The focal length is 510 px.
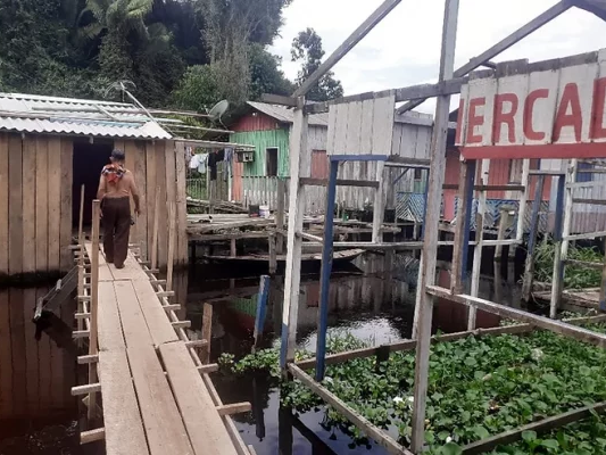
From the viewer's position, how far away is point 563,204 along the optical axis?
8142mm

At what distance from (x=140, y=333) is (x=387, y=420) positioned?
241 centimetres

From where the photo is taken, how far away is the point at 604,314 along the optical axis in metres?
7.66

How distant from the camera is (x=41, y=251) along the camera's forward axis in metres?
9.78

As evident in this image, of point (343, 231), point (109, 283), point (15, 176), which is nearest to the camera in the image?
point (109, 283)

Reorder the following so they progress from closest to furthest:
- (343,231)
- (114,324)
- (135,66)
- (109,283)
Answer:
(114,324) → (109,283) → (343,231) → (135,66)

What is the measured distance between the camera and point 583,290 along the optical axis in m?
9.14

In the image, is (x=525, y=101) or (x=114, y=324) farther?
(x=114, y=324)

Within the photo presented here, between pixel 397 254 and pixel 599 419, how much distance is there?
11748mm

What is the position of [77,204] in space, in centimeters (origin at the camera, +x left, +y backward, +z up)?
(617, -1378, 64)

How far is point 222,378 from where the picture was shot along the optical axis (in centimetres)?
621

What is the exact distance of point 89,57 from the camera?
25.6m

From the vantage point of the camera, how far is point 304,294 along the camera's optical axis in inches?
418

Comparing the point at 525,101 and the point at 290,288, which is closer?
the point at 525,101

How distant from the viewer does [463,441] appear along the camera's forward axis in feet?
13.7

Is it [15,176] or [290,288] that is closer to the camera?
[290,288]

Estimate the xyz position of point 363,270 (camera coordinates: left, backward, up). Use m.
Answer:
(-1.55, -13.19, -1.10)

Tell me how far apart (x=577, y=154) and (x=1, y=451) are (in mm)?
5048

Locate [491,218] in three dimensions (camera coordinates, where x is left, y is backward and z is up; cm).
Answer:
(-537, -1467, 24)

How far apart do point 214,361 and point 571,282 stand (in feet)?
24.0

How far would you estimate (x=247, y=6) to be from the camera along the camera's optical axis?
24.6 metres

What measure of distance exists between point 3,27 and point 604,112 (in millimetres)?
26451

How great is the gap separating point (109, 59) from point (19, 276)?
16790 mm
